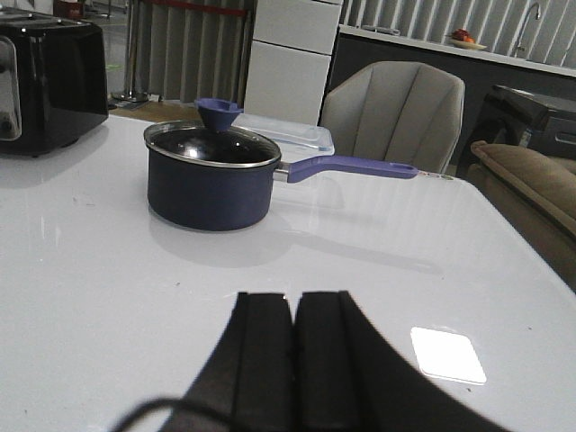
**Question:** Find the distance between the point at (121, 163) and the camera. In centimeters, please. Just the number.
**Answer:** 69.8

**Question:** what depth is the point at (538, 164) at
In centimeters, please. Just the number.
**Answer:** 147.2

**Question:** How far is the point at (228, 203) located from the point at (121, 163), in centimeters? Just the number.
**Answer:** 25.7

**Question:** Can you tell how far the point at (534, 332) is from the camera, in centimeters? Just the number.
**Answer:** 47.2

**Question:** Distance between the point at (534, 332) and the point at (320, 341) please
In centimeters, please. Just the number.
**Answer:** 46.8

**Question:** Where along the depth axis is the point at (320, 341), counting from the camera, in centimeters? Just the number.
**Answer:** 9.5

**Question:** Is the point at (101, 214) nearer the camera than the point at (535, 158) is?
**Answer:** yes

